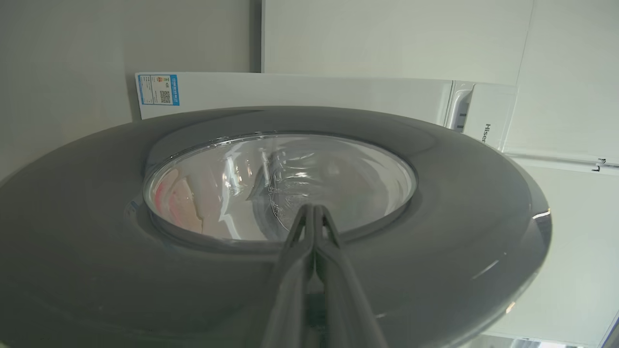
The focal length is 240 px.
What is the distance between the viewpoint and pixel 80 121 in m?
0.44

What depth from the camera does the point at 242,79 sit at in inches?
16.88

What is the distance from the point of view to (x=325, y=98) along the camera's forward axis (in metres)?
0.41

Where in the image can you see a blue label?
[159,89]
